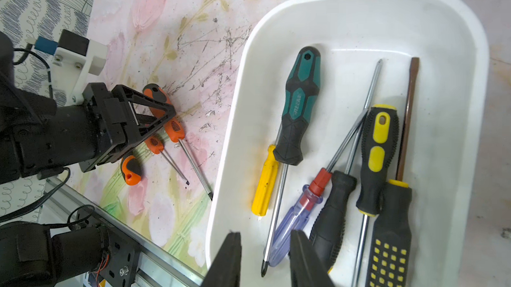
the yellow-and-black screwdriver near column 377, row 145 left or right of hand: right
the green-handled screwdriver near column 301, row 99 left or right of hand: right
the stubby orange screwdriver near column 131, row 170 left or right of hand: left
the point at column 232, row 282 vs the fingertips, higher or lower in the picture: lower
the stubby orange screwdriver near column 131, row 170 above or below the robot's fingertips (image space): above
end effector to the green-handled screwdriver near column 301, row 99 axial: 0.126m
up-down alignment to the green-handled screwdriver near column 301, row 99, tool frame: up 0.014m
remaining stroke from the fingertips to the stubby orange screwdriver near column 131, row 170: 0.207m
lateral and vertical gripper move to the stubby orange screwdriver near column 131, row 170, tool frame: left 0.210m, down 0.131m
